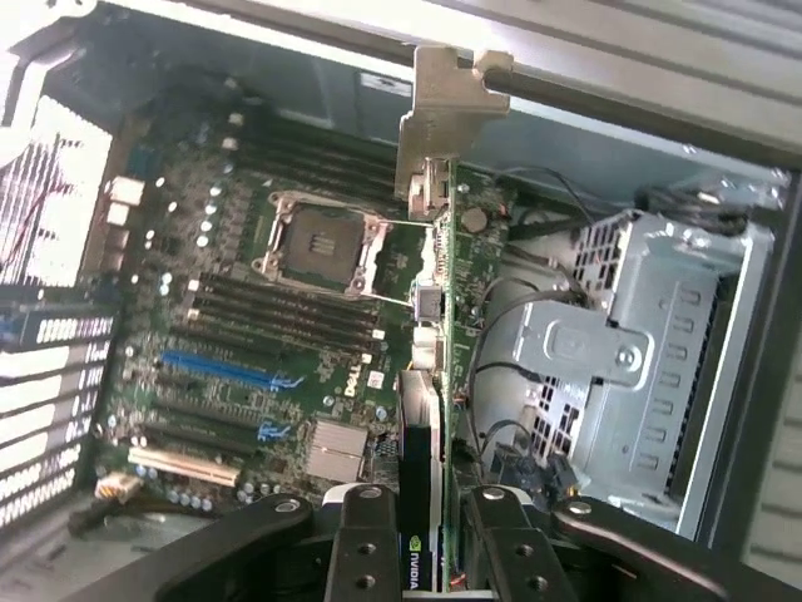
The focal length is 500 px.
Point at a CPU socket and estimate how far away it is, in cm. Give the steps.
Location: (323, 245)
Opposite edges: (270, 232), (375, 259)
Size in the image = √((375 − 270)² + (259 − 232)²) = 108 px
Actual size ≈ 8.7 cm
Distance from the camera = focal length × actual size ÷ size in the image = 500 × 8.7 ÷ 108 = 40.3 cm
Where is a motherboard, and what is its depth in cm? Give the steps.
Location: (277, 304)
Opposite edges: (122, 278), (466, 365)
Size in the image = √((466 − 122)² + (365 − 278)²) = 355 px
Actual size ≈ 28.6 cm
Distance from the camera = focal length × actual size ÷ size in the image = 500 × 28.6 ÷ 355 = 40.3 cm
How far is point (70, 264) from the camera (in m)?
0.35
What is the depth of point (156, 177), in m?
0.39
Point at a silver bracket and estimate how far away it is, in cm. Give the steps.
Location: (567, 344)
Opposite edges: (520, 330), (644, 363)
Size in the image = √((644 − 520)² + (363 − 330)²) = 128 px
Actual size ≈ 8.6 cm
Distance from the camera = focal length × actual size ÷ size in the image = 500 × 8.6 ÷ 128 = 33.6 cm
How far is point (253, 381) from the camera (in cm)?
39.6
